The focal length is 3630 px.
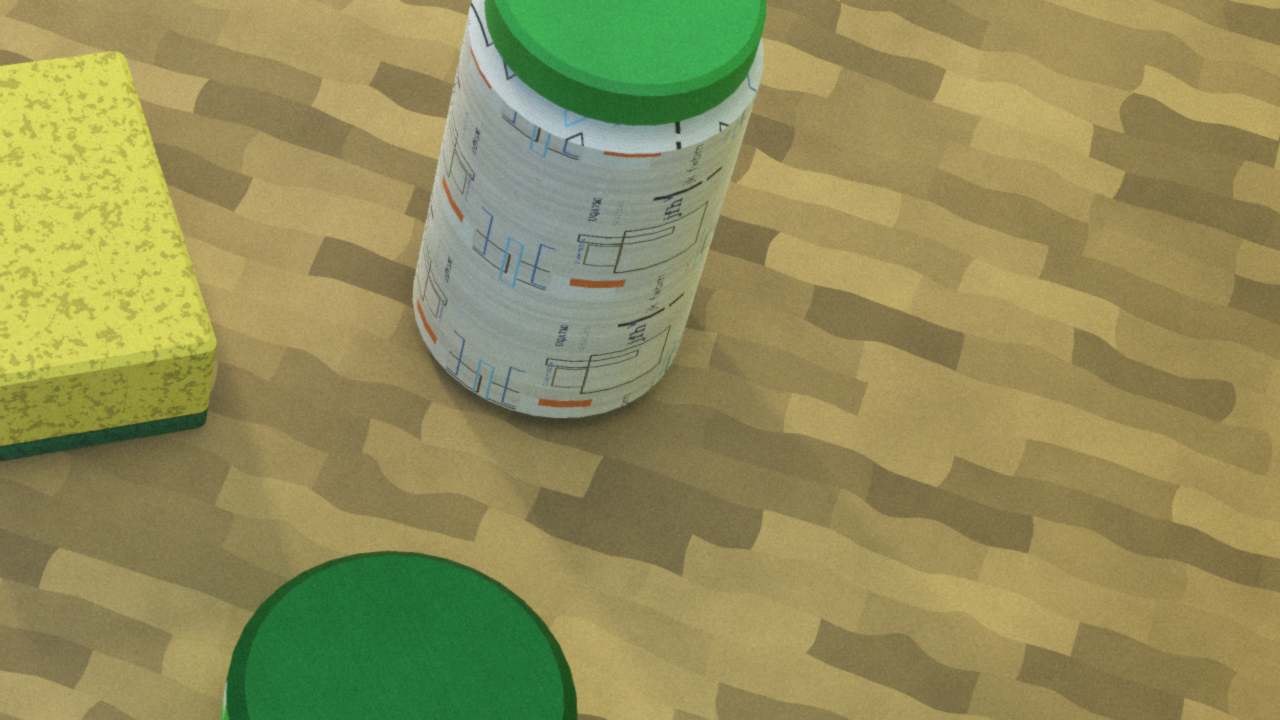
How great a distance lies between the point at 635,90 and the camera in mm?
861

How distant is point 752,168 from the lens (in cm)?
103.3

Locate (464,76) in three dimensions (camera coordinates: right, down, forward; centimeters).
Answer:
(-4.3, -7.0, 89.6)

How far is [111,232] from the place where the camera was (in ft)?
3.063

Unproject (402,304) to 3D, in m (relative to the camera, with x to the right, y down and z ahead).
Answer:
(-0.064, -0.015, 0.982)

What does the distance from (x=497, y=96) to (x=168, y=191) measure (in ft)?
0.373

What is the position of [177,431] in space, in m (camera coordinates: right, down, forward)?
(-0.120, 0.019, 0.943)

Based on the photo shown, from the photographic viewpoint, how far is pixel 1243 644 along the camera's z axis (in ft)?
3.162

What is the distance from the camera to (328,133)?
3.325 feet

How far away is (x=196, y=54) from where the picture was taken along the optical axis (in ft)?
3.353

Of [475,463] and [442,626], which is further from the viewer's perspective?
[475,463]

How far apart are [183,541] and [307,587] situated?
57mm

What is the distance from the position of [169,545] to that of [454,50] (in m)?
0.191

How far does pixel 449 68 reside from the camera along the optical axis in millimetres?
1035

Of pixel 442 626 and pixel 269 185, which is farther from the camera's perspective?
pixel 269 185

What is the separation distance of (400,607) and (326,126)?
18.4cm

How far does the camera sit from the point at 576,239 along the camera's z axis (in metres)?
0.901

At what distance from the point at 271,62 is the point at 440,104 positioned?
0.161 feet

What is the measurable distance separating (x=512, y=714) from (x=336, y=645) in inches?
1.80

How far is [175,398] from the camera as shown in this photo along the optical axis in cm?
93.1
